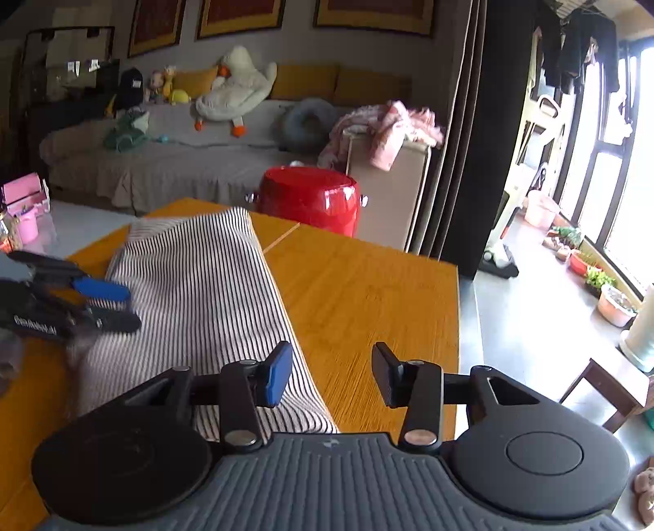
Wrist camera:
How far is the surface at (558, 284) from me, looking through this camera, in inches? 66.2 inches
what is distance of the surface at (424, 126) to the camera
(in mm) 876 millimetres
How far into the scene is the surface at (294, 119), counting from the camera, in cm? 138.8 centimetres
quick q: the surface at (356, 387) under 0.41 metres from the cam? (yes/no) Yes
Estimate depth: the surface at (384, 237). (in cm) 96.8 centimetres
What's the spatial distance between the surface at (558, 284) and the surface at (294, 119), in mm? 1982 millimetres
